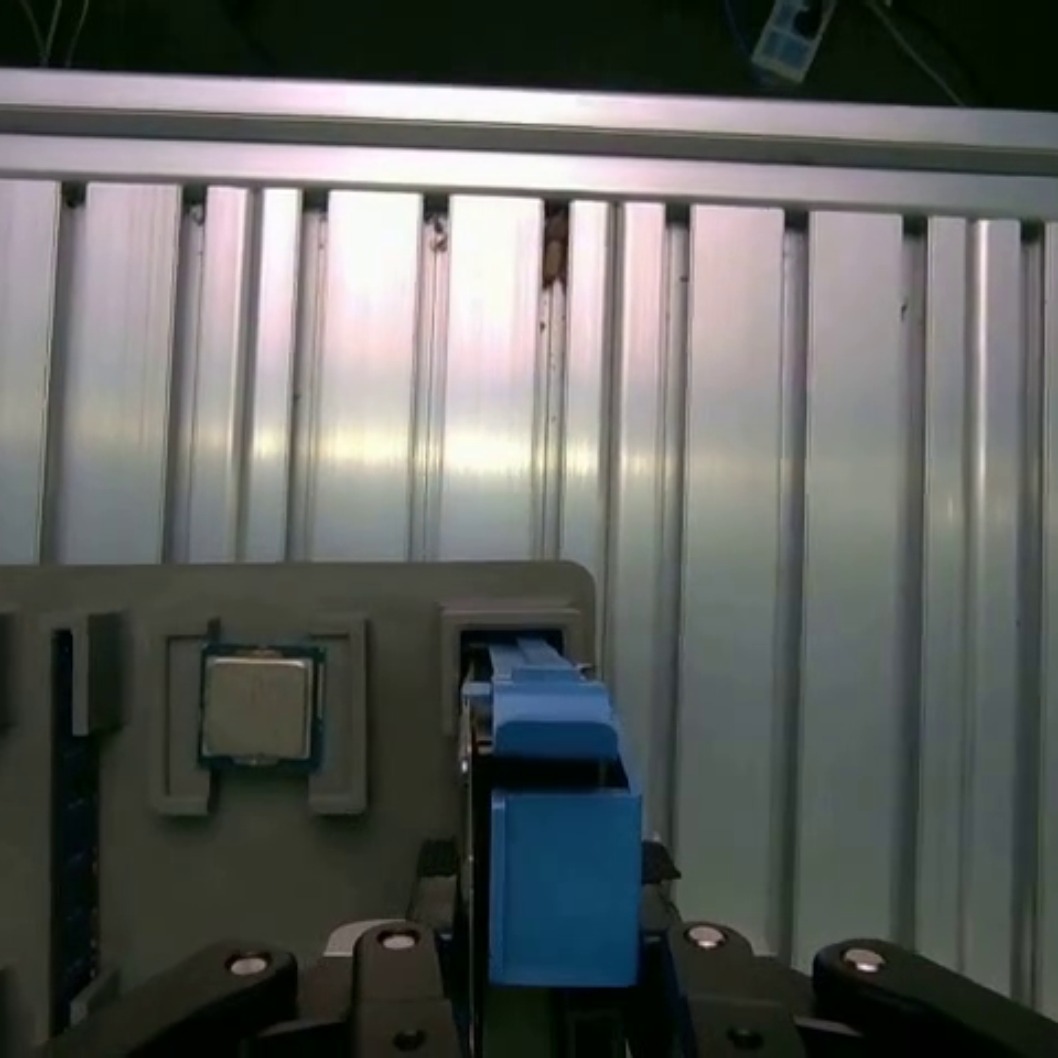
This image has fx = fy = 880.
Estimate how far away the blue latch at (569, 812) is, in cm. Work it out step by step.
Real size ~ 2.0 cm
Edges: (493, 813), (641, 812)
Size in pixels = sqrt((641 - 493)**2 + (813 - 812)**2) = 148 px
Depth = focal length * real size / size in pixels = 880 * 2.0 / 148 = 11.9 cm
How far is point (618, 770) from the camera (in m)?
0.12
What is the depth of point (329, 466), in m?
0.28
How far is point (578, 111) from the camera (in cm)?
29.0
